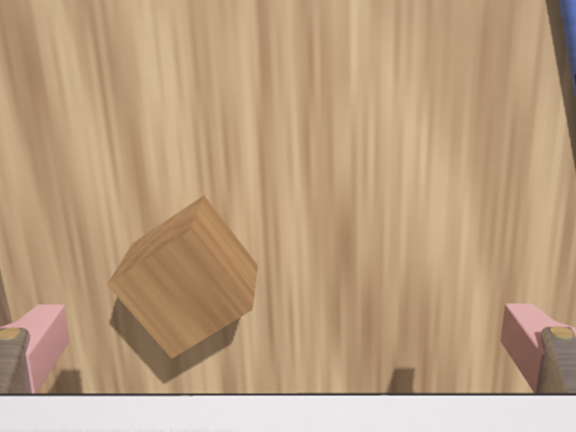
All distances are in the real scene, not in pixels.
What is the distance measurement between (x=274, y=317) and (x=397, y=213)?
57 millimetres

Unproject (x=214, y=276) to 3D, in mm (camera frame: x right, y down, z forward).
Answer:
(-21, 18, 177)

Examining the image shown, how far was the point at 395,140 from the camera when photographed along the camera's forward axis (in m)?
0.194

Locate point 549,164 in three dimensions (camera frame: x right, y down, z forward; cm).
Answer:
(8.3, -1.6, 19.6)

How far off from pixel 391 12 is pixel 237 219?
8.0 cm

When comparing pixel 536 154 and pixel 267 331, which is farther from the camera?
pixel 267 331

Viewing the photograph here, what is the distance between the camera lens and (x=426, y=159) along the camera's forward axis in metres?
0.196

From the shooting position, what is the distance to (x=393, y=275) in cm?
21.0

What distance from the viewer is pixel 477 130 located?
192 mm

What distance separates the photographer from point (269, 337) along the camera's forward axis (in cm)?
22.0

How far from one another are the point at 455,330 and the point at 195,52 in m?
0.129

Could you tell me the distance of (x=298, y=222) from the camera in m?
0.204

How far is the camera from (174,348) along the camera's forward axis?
0.186 metres

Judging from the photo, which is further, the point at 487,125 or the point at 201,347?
the point at 201,347

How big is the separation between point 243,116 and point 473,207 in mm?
80

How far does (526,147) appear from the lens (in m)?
0.194
